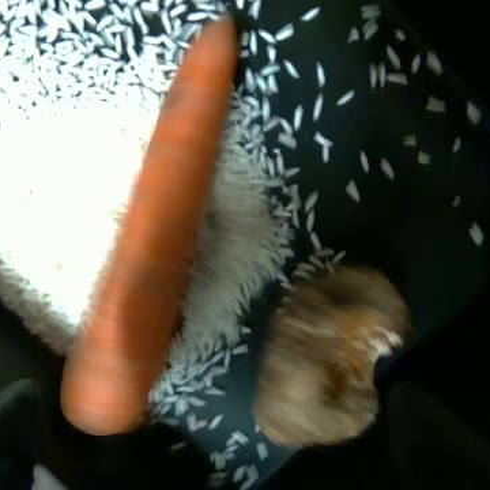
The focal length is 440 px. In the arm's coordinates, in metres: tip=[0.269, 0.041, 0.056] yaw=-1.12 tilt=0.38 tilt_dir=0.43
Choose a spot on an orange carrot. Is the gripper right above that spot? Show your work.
Orange carrot: pixel (116, 358)
Going straight down, the gripper lands at: (214, 324)
Offset right in the image ≈ -0.029 m
Offset up in the image ≈ -0.004 m
Image right, in the arm's axes = (cos(yaw), sin(yaw)) = (cos(-1.12), sin(-1.12)) = (0.436, -0.900)
Image up, in the arm's axes = (-sin(yaw), cos(yaw)) = (0.900, 0.436)
Move = offset right × image right + offset up × image up = -0.029 × (0.436, -0.900) + (-0.004) × (0.900, 0.436) = (-0.016, 0.024) m
New position = tip + move = (0.269, 0.041) + (-0.016, 0.024) = (0.253, 0.065) m
Length of the move = √((-0.016)² + 0.024²) = 0.029 m
Lined up (within 0.02 m)? 0.029 ≥ 0.02, so no
